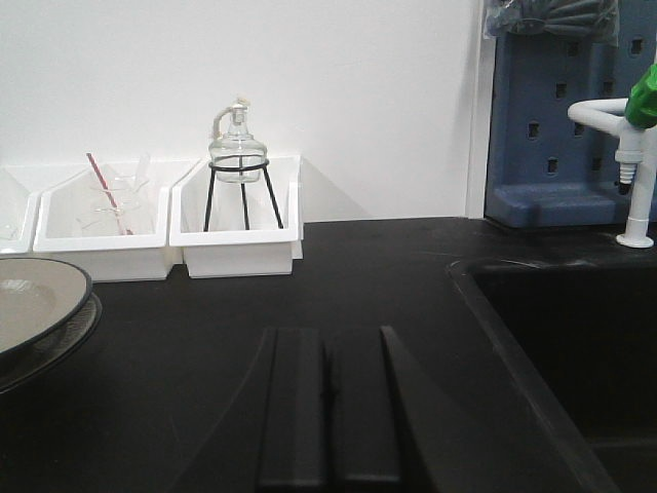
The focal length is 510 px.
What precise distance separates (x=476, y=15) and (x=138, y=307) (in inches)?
24.39

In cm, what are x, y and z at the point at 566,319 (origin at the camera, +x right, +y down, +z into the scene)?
(30.9, 11.5, 67.1)

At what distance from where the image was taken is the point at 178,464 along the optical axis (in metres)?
0.356

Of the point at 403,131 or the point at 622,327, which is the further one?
the point at 403,131

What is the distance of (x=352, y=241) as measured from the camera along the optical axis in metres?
0.760

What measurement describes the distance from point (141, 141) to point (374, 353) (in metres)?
0.778

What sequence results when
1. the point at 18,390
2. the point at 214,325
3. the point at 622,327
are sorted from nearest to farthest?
1. the point at 18,390
2. the point at 214,325
3. the point at 622,327

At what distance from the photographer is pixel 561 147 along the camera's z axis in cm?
79.8

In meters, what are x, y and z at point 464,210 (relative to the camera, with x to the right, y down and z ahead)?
(0.227, -0.036, 0.853)

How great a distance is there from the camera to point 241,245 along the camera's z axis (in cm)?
62.3

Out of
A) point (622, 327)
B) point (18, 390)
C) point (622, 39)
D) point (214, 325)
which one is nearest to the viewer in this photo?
point (18, 390)

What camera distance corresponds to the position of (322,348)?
0.106 metres

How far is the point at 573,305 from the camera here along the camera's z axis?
664mm

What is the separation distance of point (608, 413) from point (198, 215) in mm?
629

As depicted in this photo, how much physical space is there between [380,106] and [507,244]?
28.4 centimetres

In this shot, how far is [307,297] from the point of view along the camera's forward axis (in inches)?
23.31

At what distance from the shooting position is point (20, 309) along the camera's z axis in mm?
472

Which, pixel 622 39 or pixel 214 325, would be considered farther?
pixel 622 39

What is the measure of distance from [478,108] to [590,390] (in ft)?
1.434

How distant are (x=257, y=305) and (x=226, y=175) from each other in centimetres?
19.3

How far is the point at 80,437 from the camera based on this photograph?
1.270 feet

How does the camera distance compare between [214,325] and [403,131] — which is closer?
[214,325]

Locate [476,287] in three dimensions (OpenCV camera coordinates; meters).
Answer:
(0.175, 0.066, 0.604)
